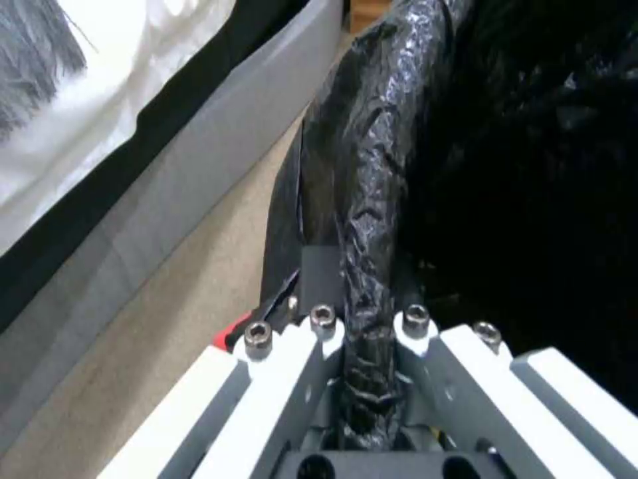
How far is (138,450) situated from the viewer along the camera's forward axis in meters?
0.062

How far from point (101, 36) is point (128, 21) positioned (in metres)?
0.046

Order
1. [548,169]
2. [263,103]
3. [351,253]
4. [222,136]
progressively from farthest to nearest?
[263,103] → [222,136] → [548,169] → [351,253]

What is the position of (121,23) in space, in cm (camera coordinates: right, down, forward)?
(-23.7, -19.5, 38.9)

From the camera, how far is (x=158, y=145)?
0.558m

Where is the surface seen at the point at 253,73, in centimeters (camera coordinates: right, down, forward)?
(-14.8, -28.4, 73.9)

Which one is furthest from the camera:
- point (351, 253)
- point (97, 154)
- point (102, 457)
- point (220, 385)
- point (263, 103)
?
point (263, 103)

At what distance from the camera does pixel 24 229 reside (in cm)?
35.1

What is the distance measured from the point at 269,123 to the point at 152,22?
409mm

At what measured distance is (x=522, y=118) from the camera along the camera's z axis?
0.575 feet

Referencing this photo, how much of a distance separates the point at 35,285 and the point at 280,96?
0.602m

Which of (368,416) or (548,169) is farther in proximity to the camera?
(548,169)

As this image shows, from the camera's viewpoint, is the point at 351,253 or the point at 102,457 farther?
the point at 102,457

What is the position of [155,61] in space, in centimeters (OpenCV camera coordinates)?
(-23.8, -19.5, 47.1)

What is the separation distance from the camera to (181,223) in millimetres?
676

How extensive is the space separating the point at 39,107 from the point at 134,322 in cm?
35.2

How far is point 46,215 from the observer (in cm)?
38.5

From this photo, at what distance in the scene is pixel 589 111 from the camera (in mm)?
168

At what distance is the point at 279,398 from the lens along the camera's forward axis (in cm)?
7.1

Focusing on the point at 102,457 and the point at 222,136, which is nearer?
the point at 102,457

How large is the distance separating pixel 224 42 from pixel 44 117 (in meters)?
0.398

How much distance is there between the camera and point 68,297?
49.3 cm

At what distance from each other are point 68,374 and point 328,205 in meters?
0.609
